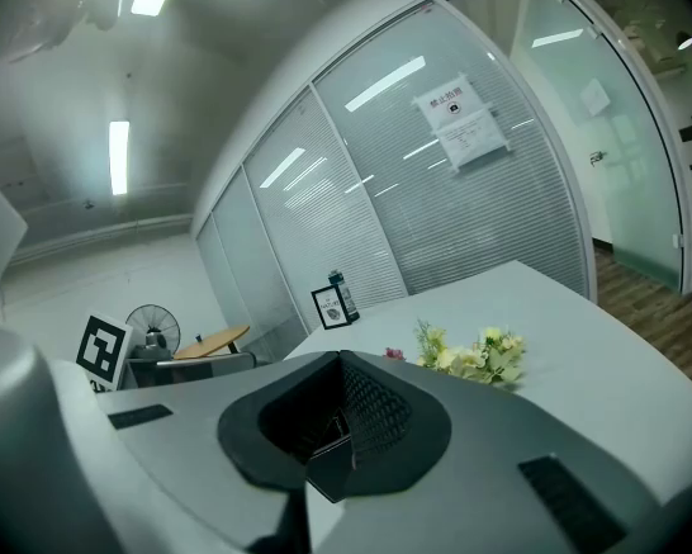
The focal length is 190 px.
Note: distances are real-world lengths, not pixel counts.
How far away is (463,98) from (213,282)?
3955mm

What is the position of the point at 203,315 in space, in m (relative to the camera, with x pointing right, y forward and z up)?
(-2.562, 2.975, -0.739)

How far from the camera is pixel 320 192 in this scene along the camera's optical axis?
133.7cm

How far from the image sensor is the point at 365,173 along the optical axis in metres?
1.12

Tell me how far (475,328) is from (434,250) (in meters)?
0.70

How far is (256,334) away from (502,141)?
10.573 ft

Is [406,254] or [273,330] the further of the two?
[273,330]

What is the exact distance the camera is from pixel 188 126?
1.81 meters

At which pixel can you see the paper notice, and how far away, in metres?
(461, 123), 0.735 metres

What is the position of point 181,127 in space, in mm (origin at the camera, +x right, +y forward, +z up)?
(-2330, 1688, 2054)

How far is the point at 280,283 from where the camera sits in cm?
191.2

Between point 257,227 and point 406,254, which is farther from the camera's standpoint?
point 257,227

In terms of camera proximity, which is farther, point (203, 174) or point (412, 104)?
point (203, 174)

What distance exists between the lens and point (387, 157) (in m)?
1.01

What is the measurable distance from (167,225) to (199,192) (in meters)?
1.02

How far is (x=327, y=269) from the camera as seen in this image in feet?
4.99

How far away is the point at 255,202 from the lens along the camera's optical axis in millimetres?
1774

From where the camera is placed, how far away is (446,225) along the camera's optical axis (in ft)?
3.20
